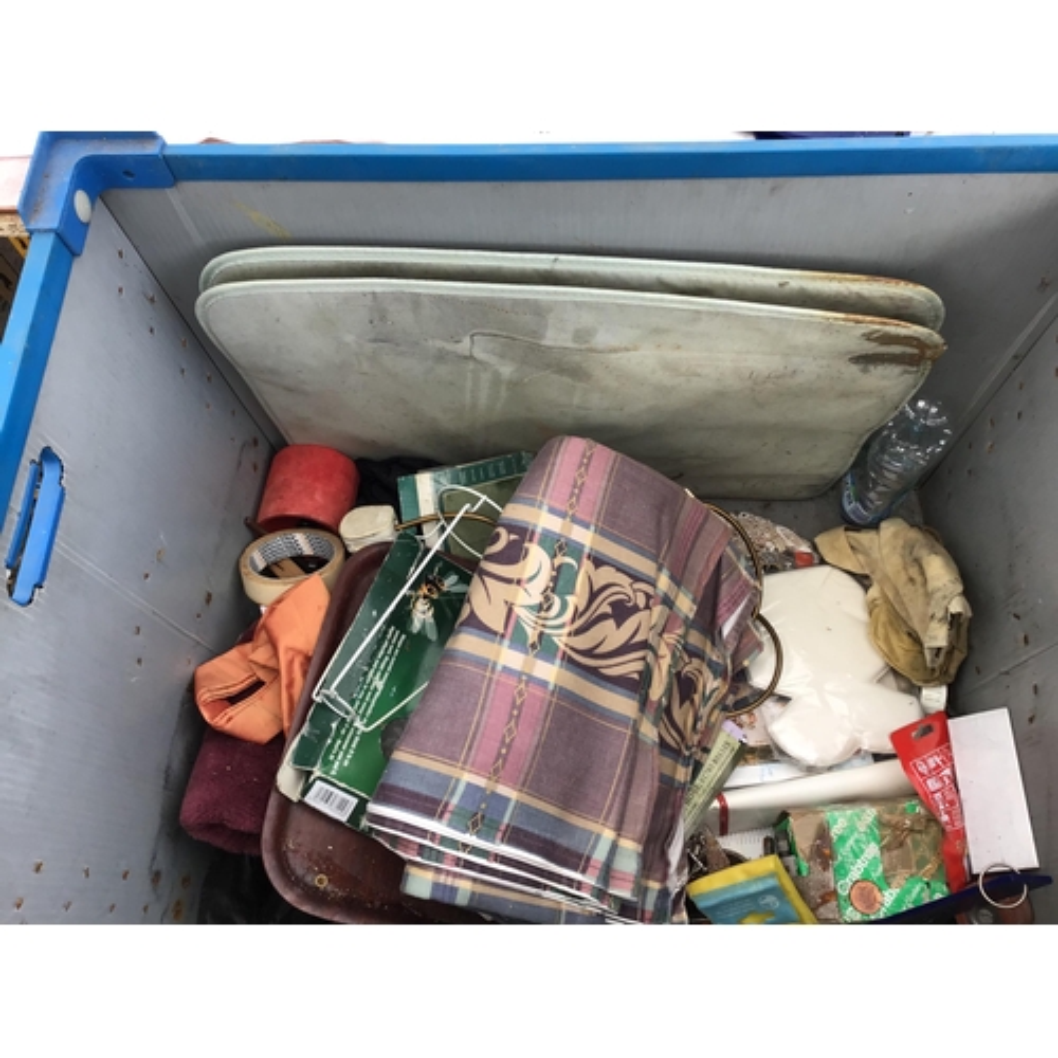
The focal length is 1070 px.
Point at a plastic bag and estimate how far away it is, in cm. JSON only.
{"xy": [828, 671], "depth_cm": 122.4}
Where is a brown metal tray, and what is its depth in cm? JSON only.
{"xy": [324, 841], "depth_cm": 103.9}
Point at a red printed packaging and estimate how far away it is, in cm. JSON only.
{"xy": [936, 786], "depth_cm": 114.3}
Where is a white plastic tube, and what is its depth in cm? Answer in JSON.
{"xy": [805, 796], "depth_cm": 117.5}
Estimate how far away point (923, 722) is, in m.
1.175
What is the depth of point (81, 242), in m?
0.962
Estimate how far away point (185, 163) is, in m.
0.965
